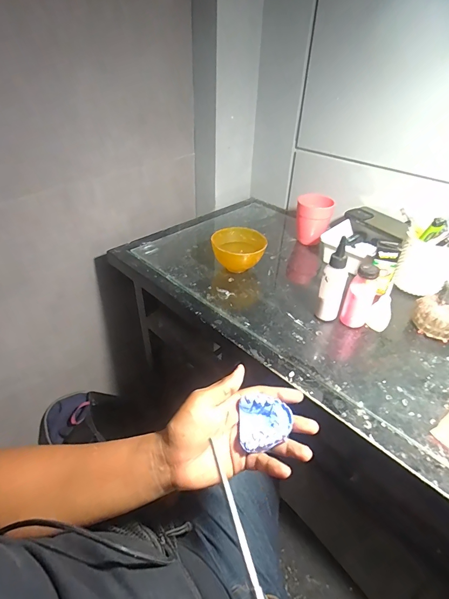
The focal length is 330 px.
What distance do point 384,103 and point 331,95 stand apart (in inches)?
4.70

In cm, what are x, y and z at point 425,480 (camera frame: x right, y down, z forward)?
(22.4, 20.2, 37.0)

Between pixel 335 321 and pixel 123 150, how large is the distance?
581 millimetres

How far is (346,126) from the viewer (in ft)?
2.547

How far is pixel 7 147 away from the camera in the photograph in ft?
1.795

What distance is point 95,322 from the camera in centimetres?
85.1

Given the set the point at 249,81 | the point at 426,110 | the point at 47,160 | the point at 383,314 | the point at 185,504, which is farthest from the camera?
the point at 249,81

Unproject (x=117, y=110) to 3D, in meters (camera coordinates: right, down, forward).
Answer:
(-0.221, -0.388, 0.684)

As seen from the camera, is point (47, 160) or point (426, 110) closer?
point (47, 160)

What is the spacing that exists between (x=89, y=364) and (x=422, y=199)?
88.9 centimetres

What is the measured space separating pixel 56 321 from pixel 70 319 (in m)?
0.031

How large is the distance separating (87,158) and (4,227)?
0.712 ft

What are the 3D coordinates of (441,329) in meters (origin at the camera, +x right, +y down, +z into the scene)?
(0.343, 0.048, 0.526)

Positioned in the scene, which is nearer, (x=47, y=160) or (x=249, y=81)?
(x=47, y=160)

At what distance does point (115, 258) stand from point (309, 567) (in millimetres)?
676

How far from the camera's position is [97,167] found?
2.356 ft

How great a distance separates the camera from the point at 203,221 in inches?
33.83

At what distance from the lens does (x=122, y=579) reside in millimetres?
293

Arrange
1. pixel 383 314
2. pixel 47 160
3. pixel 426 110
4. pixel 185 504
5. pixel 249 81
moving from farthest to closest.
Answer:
pixel 249 81
pixel 426 110
pixel 47 160
pixel 383 314
pixel 185 504

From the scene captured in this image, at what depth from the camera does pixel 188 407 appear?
1.138 feet

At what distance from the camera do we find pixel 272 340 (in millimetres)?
535

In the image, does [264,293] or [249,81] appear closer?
[264,293]

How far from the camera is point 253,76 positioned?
84.5cm
